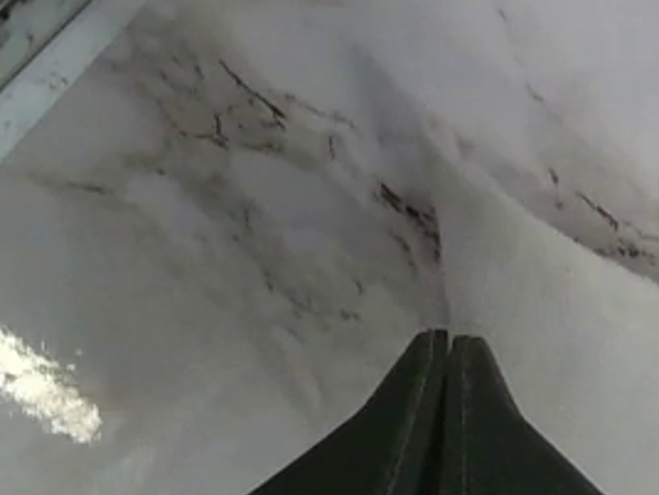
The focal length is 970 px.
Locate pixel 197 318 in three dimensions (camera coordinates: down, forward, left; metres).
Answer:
(0.012, 0.168, 0.022)

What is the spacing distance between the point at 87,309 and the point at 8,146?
3.1 centimetres

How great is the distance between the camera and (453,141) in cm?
16.4

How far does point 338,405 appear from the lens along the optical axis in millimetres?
173

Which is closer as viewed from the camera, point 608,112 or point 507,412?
point 507,412

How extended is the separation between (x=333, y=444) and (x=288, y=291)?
6.8 centimetres

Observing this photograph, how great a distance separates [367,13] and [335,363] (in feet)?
0.197

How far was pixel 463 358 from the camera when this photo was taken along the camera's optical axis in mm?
132

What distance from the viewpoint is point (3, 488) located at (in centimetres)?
17.3

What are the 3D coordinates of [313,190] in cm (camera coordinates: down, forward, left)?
(-1.0, 16.5, 0.2)

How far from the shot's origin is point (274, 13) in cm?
15.8

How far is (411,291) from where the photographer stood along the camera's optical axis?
16.9 cm

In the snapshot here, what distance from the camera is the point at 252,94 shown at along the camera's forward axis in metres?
0.161

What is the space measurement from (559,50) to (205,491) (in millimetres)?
99

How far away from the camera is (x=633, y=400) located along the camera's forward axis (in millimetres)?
176

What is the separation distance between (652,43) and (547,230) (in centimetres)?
3.8

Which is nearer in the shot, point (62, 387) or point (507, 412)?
point (507, 412)

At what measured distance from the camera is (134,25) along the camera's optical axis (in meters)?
0.159

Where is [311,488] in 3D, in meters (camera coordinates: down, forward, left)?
(0.022, 0.089, 0.001)

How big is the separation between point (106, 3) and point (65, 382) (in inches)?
2.49
